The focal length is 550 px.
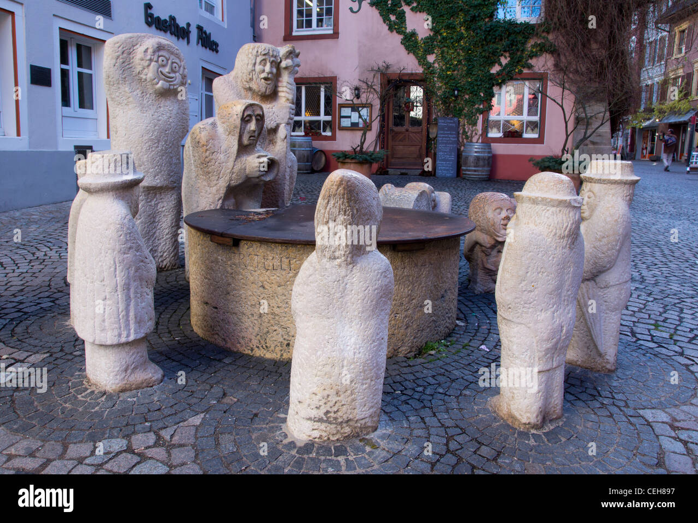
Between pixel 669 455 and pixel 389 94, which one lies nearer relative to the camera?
pixel 669 455

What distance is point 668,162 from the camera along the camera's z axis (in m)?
23.8

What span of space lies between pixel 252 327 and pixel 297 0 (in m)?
14.9

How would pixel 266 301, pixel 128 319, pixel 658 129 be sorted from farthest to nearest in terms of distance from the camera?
pixel 658 129
pixel 266 301
pixel 128 319

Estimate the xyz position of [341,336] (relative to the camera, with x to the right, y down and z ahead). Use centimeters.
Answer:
(-3, 36, 259)

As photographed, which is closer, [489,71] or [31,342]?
[31,342]

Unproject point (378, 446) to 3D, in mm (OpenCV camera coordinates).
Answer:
(146, 914, 2714)

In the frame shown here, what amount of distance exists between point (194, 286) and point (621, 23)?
13336 millimetres

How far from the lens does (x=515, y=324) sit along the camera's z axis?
9.52 ft

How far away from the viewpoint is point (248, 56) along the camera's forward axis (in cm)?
544

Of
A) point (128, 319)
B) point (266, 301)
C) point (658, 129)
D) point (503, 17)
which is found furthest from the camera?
point (658, 129)

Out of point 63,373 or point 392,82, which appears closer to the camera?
point 63,373

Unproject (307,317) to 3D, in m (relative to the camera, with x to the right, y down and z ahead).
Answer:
(-0.20, 0.27, 2.63)

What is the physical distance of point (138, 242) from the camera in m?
3.13

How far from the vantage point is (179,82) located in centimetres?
528

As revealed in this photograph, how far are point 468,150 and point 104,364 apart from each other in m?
13.1

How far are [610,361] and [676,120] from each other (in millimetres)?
36039

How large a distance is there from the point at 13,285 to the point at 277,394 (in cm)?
339

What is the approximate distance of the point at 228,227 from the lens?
394 cm

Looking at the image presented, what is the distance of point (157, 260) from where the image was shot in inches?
226

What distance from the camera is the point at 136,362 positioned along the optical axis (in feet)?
10.6

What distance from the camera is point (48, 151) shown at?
29.5 feet

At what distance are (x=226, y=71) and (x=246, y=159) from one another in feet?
37.1
